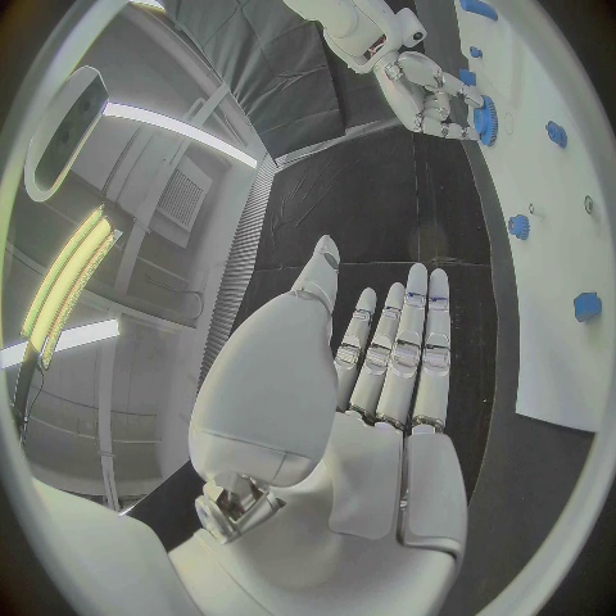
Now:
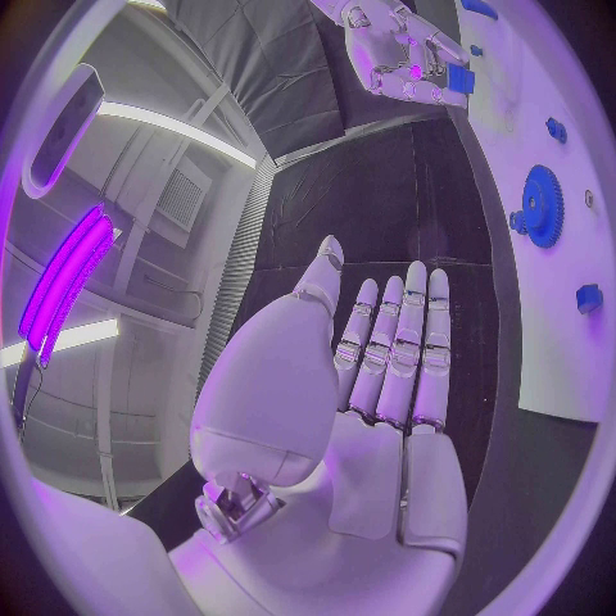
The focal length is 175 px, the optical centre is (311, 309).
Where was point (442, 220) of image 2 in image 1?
[442, 219]
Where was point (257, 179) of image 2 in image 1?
[257, 178]
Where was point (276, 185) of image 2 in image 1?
[276, 185]
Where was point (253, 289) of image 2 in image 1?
[253, 289]
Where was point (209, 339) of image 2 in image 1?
[210, 339]
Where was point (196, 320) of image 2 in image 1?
[197, 319]
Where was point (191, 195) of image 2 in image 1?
[192, 195]
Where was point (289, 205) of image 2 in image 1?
[289, 205]
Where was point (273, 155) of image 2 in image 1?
[274, 155]
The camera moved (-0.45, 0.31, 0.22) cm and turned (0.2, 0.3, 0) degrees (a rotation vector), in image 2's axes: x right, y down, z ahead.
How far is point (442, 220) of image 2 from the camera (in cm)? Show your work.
Match in image 1: (442, 219)
Lens distortion: too large to triangulate
Depth ≈ 58.2 cm
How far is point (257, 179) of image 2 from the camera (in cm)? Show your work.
Match in image 1: (257, 178)
Lens distortion: too large to triangulate
Depth ≈ 167.1 cm
